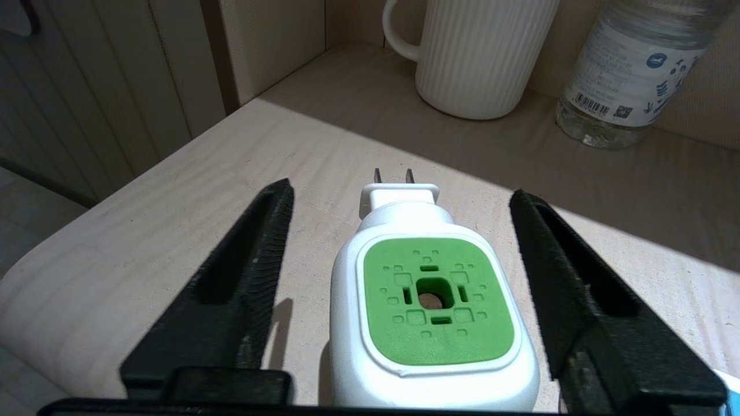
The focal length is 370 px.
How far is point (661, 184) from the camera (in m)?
0.263
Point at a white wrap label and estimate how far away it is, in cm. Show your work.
Position in the image: (628, 69)
Opposite edges: (581, 53), (673, 93)
Size in the image = √((673 − 581)² + (93 − 53)²) = 100 px
Actual size ≈ 6.5 cm
Depth = focal length × actual size ÷ size in the image = 370 × 6.5 ÷ 100 = 24.1 cm
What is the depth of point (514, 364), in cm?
8.1
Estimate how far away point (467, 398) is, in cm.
7.6
